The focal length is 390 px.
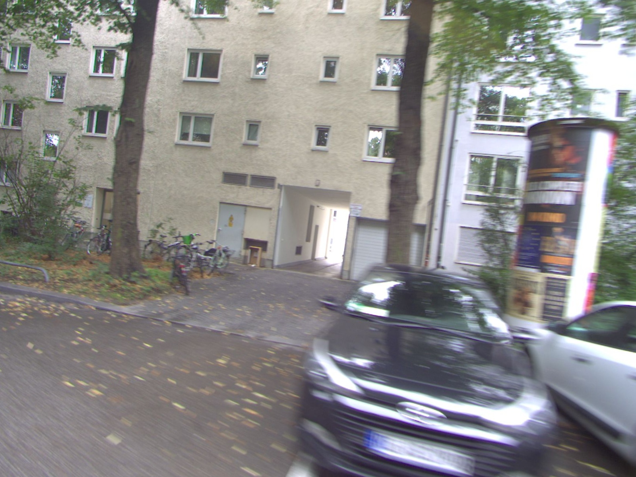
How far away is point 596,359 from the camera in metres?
3.66

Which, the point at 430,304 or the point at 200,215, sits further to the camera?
the point at 200,215

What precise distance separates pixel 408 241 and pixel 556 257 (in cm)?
254

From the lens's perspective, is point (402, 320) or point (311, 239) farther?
point (311, 239)

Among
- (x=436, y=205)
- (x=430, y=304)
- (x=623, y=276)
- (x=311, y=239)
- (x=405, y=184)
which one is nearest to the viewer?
(x=430, y=304)

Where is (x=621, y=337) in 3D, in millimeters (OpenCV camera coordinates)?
(2753, 864, 3532)

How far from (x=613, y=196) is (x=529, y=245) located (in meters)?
2.94

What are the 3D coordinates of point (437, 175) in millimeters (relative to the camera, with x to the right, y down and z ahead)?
(4645, -2346, 15316)

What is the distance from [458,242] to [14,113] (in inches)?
1004

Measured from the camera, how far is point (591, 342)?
3.90 m

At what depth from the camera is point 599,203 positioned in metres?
6.73

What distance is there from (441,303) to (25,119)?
22.6m

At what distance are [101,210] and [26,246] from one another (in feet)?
23.8

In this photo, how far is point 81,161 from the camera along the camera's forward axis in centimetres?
1886

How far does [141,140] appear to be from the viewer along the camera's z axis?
885 cm

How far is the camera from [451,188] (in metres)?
15.2

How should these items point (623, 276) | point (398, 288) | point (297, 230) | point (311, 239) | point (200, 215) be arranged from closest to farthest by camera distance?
1. point (398, 288)
2. point (623, 276)
3. point (200, 215)
4. point (297, 230)
5. point (311, 239)

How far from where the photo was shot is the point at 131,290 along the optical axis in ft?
26.3

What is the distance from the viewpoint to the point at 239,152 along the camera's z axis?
1715cm

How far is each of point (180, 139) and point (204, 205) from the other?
316cm

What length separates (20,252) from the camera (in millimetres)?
10390

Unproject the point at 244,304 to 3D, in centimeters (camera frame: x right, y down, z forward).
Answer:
(-165, 142, 872)

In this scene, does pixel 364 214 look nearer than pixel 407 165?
No
